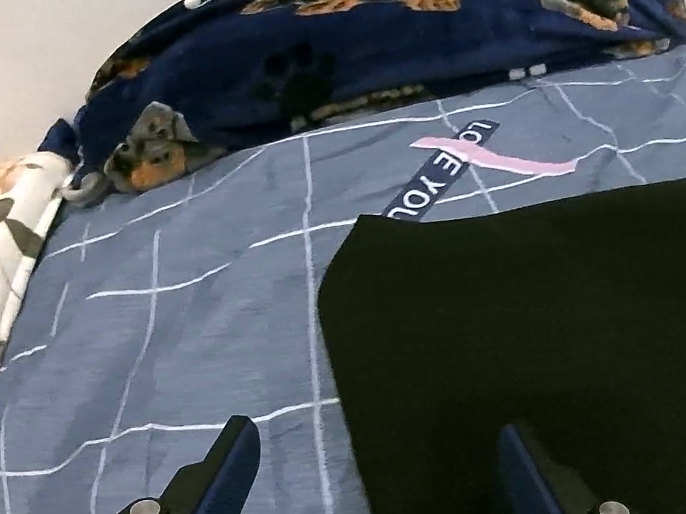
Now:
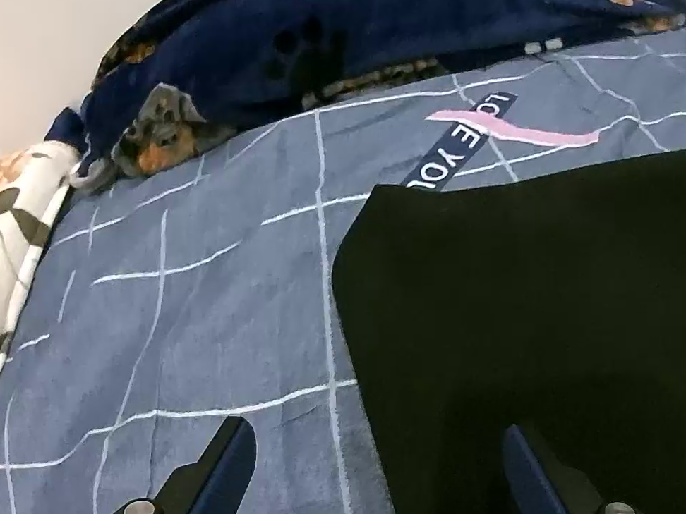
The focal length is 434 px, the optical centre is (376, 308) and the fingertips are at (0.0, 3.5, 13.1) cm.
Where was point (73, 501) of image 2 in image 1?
[70, 508]
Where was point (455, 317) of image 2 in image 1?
[432, 341]
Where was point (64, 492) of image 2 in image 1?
[61, 499]
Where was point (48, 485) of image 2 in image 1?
[44, 493]
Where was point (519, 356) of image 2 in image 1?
[490, 378]
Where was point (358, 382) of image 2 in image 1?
[341, 400]
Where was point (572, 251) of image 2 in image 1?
[543, 279]
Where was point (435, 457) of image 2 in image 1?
[411, 470]
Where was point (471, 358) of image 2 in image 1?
[446, 380]
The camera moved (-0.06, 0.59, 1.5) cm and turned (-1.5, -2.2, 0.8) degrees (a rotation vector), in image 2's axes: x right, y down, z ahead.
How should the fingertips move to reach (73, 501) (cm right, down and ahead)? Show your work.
Same point in image 1: (70, 508)
Lens distortion: too large to triangulate
Estimated depth ≈ 17.8 cm
Right of the camera ≈ -16.6 cm
Down from the camera ≈ 10.6 cm
Offset = (right, down, depth) - fingertips = (-16.6, 10.6, 17.8) - (0.0, 3.5, 13.1) = (-16.6, 7.1, 4.7) cm
Between the fingers? no
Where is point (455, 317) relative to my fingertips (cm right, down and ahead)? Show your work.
Same point in image 1: (432, 341)
Lens distortion: small
Corrected for the turn = (432, 341) rotated by (1.5, 2.2, -0.8) degrees = (449, 329)
Shift in y = 329 - 317 = 12 px
Pixels from centre = 329 - 308 = 21 px
Depth = (focal length · move down - pixels from centre · move ahead) / shift = (434 · 0.59 - 21 · 1.5) / 12 = (256.06 - 31.5) / 12 = 224.56 / 12 = 18.7 cm
Right of the camera = (x - centre x) · depth / focal length = (455 - 376) · 18.7 / 434 = 3.4 cm
Down from the camera = (y - centre y) · depth / focal length = (317 - 308) · 18.7 / 434 = 0.4 cm
Offset = (right, down, depth) - fingertips = (3.4, 0.4, 18.7) - (0.0, 3.5, 13.1) = (3.4, -3.1, 5.6) cm
Between the fingers? no
